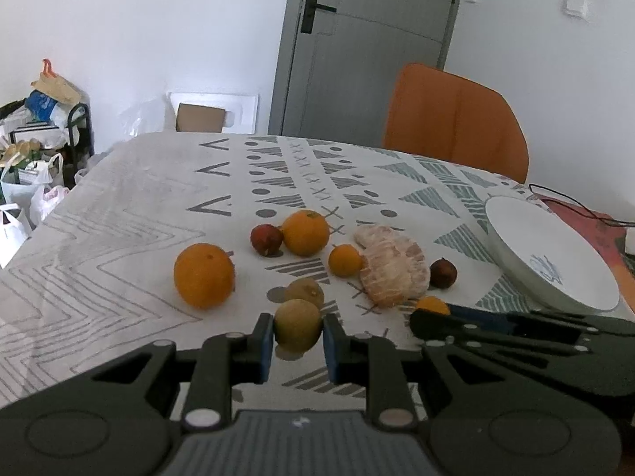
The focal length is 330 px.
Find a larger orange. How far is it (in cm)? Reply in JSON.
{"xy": [203, 272], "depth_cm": 19.7}
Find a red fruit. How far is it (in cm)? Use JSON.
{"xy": [267, 238], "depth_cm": 25.6}
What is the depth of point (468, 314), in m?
0.183
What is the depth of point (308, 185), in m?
0.371
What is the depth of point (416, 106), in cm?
70.3
